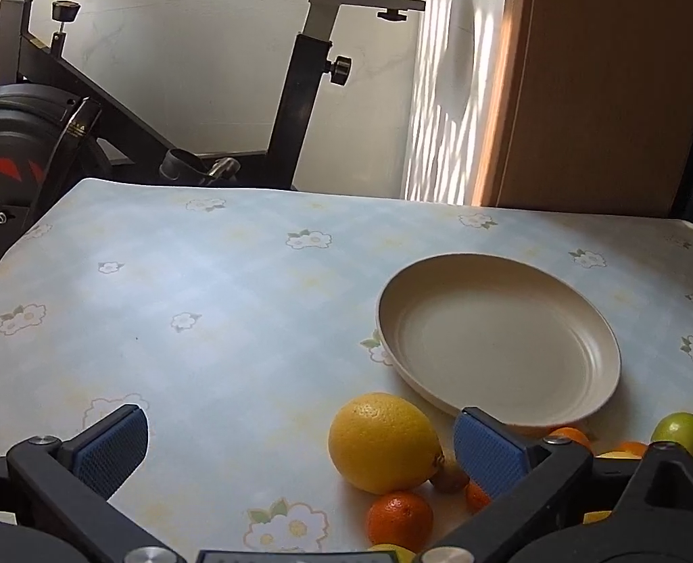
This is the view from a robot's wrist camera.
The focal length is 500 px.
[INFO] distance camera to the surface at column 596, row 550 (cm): 5.8
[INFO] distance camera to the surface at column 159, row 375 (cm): 33.5
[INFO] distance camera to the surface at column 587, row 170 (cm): 62.6
